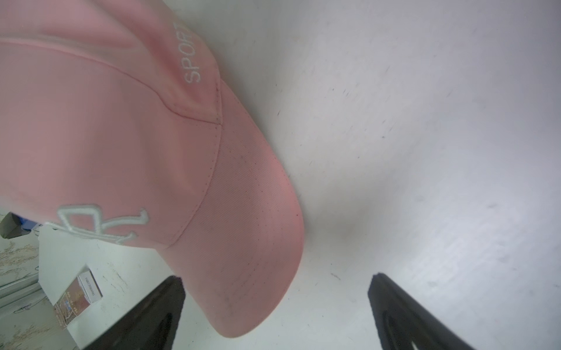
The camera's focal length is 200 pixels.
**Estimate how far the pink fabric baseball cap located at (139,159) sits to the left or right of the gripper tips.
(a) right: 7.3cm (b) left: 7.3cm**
(b)

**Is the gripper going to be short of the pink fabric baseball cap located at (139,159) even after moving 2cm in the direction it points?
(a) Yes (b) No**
(a)

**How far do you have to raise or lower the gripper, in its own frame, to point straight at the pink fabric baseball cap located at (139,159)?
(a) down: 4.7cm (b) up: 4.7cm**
(b)

